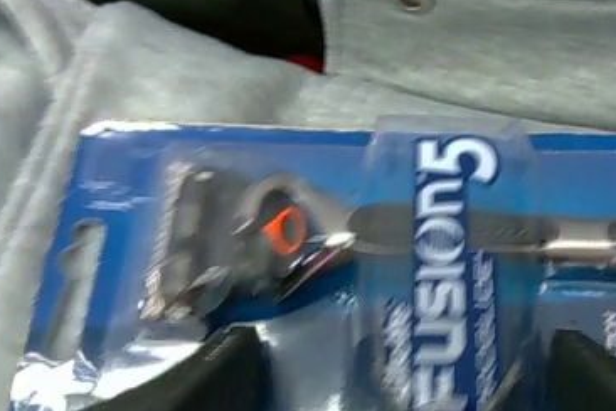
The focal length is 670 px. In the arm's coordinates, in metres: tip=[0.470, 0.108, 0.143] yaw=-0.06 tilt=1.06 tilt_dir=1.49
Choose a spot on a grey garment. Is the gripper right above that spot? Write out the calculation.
Grey garment: at (591, 51)
Where the gripper would land: (401, 342)
Gap right in the picture ≈ 0.058 m
Gap up in the picture ≈ 0.089 m
Picture right, in the arm's axes = (cos(yaw), sin(yaw)) = (cos(-0.06), sin(-0.06)) = (0.998, -0.060)
Picture up, in the arm's axes = (-sin(yaw), cos(yaw)) = (0.060, 0.998)
Move = gap right * picture right + gap up * picture up = 0.058 * (0.998, -0.060) + 0.089 * (0.060, 0.998) = (0.063, 0.085) m
Target = tip + move = (0.470, 0.108) + (0.063, 0.085) = (0.533, 0.193) m
Length of the move = sqrt(0.063^2 + 0.085^2) = 0.106 m
Lined up (within 0.02 m)? 0.106 >= 0.02, so no
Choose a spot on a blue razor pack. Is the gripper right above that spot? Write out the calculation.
Blue razor pack: at (443, 270)
Where the gripper would land: (401, 342)
Gap right in the picture ≈ 0.007 m
Gap up in the picture ≈ 0.011 m
Picture right, in the arm's axes = (cos(yaw), sin(yaw)) = (cos(-0.06), sin(-0.06)) = (0.998, -0.060)
Picture up, in the arm's axes = (-sin(yaw), cos(yaw)) = (0.060, 0.998)
Move = gap right * picture right + gap up * picture up = 0.007 * (0.998, -0.060) + 0.011 * (0.060, 0.998) = (0.008, 0.011) m
Target = tip + move = (0.470, 0.108) + (0.008, 0.011) = (0.478, 0.119) m
Length of the move = sqrt(0.008^2 + 0.011^2) = 0.014 m
Lined up (within 0.02 m)? 0.014 < 0.02, so yes
